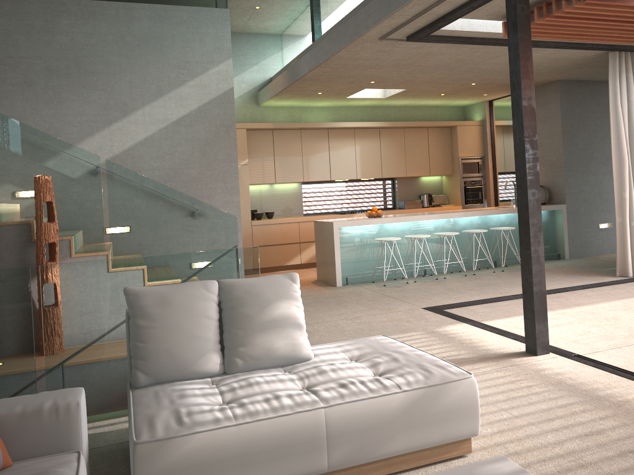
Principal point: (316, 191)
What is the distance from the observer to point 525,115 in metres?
4.11

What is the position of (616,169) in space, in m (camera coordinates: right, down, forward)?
(3.91, -0.29, 7.14)

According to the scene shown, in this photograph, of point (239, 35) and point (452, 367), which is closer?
point (452, 367)

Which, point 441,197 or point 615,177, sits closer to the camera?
point 615,177

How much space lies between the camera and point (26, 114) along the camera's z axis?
6.32 m

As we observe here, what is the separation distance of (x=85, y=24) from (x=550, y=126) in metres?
7.27

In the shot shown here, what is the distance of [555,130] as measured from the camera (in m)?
9.12

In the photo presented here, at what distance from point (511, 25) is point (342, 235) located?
167 inches

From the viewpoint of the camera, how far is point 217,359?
2.85 metres

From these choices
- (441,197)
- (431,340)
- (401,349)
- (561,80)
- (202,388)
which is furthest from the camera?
(441,197)

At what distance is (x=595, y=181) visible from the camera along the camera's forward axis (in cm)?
920

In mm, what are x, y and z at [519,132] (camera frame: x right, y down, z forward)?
(1535, -452, 4143)

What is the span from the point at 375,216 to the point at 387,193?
299cm

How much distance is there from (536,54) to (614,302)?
3.24 meters

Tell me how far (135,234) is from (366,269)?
361 cm

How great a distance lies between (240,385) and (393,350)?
0.91 meters

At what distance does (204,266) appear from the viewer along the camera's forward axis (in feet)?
11.7

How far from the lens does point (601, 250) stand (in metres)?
9.22

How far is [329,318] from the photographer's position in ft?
18.7

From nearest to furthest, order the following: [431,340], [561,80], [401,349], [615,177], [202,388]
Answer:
1. [202,388]
2. [401,349]
3. [431,340]
4. [615,177]
5. [561,80]

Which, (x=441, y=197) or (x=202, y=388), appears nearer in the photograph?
(x=202, y=388)

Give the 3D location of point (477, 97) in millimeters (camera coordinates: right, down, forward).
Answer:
(3023, -1781, 10335)

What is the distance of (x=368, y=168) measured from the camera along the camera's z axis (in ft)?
33.7
